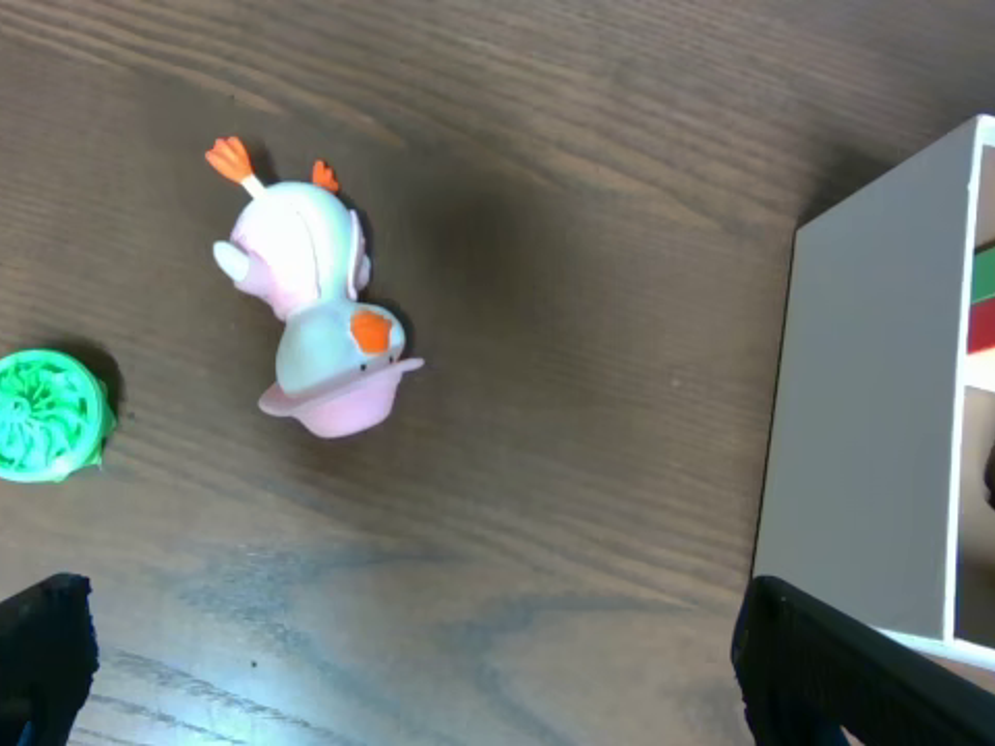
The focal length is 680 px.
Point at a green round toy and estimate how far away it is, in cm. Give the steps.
Position in the image: (38, 417)
Opposite edges: (39, 351), (39, 481)
Span in pixels = 481 - 351 = 130 px
Physical span ≈ 5.1 cm
Depth = focal length * physical span / span in pixels = 680 * 5.1 / 130 = 26.7 cm
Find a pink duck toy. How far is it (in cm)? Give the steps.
Position in the image: (291, 257)
Opposite edges: (280, 183), (355, 432)
Span in pixels = sqrt((355 - 280)^2 + (432 - 183)^2) = 260 px
Physical span ≈ 10.2 cm
Depth = focal length * physical span / span in pixels = 680 * 10.2 / 260 = 26.7 cm
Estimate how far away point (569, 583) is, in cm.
29.0
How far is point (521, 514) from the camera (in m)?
0.295
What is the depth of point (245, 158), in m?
0.307
